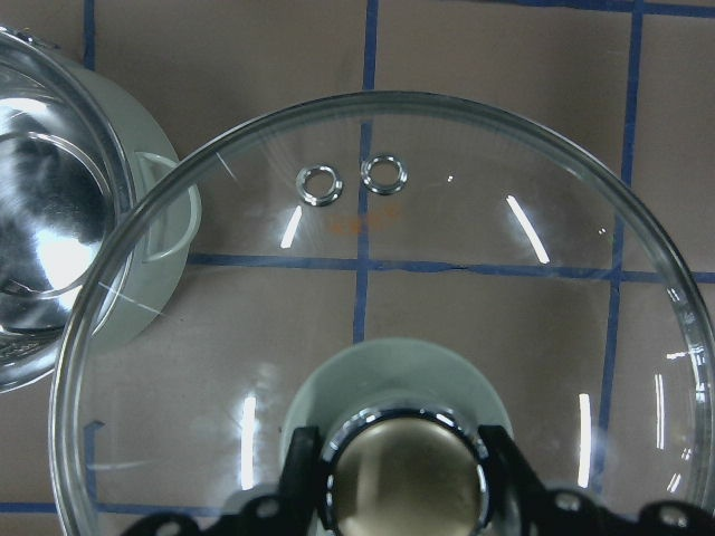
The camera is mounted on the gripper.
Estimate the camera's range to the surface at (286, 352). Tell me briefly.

Looking through the camera, the surface at (286, 352) is about 45.5 centimeters away.

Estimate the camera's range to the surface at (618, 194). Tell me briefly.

Looking through the camera, the surface at (618, 194) is about 19.1 centimeters away.

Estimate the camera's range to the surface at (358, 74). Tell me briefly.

Looking through the camera, the surface at (358, 74) is about 44.9 centimeters away.

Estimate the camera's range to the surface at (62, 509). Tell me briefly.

Looking through the camera, the surface at (62, 509) is about 18.0 centimeters away.

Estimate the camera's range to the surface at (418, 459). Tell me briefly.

Looking through the camera, the surface at (418, 459) is about 12.7 centimeters away.

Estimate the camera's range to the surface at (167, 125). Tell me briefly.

Looking through the camera, the surface at (167, 125) is about 44.8 centimeters away.

